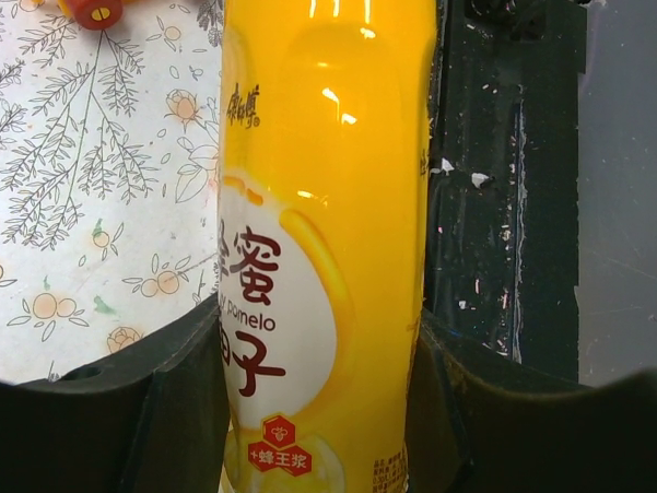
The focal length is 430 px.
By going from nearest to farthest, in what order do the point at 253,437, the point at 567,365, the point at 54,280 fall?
the point at 253,437 < the point at 54,280 < the point at 567,365

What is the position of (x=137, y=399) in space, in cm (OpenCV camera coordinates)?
(-2.8, 2.3, 6.3)

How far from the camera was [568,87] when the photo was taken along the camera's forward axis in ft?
1.144

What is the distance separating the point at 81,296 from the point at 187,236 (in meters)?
0.062

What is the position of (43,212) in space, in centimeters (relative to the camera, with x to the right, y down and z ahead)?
(-15.0, -1.8, 22.1)

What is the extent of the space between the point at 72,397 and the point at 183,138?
0.738 feet

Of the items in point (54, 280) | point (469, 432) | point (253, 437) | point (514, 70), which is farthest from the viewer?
point (514, 70)

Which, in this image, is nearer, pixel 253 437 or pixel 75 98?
pixel 253 437

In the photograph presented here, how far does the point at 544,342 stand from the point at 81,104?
33.2cm

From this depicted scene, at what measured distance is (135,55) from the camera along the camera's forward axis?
0.248 m

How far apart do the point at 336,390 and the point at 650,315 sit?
1.164 feet

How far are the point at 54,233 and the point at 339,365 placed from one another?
0.660 feet

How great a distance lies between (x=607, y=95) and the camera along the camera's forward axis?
362 mm

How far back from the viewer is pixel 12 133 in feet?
0.729

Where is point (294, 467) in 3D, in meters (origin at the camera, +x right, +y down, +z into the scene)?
(-0.007, 0.048, 0.093)

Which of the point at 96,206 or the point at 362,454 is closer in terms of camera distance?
the point at 362,454

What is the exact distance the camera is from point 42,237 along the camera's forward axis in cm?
21.9

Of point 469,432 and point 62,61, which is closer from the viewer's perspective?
point 469,432

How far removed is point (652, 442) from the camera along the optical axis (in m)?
0.036

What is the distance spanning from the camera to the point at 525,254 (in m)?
0.309

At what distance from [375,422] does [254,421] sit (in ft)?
0.086

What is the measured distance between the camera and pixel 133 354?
85 millimetres

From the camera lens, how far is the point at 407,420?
0.363 ft
